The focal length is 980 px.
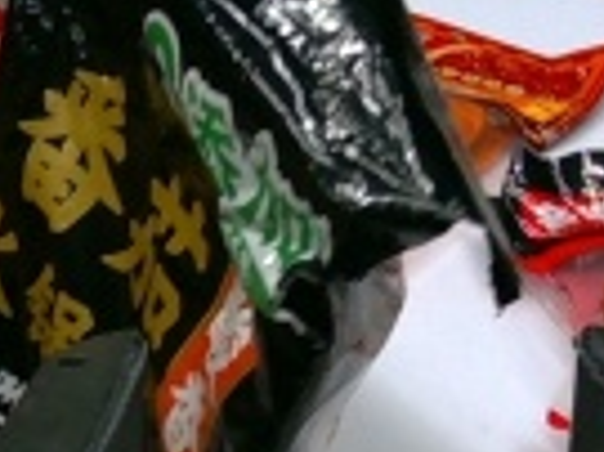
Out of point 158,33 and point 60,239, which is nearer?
point 158,33

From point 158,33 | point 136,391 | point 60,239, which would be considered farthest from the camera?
point 60,239

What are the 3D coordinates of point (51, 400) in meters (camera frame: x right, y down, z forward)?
(-0.022, 0.015, 0.082)

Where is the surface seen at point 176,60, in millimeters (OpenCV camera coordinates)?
(-15, -20, 120)

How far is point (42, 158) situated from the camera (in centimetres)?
14.8

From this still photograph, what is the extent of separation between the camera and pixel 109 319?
0.143 metres

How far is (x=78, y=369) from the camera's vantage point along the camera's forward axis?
8.9cm

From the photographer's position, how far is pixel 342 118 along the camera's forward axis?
4.23 inches

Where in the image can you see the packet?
(163, 181)

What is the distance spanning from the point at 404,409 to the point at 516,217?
100 millimetres

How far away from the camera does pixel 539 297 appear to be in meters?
0.352

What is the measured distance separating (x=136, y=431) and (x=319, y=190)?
3.2 cm

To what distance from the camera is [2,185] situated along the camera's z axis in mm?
155

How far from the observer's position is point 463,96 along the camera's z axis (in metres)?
0.442

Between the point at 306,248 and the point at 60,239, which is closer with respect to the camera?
the point at 306,248

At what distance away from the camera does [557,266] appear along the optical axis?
347 millimetres

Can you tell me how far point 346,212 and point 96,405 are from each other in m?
0.034
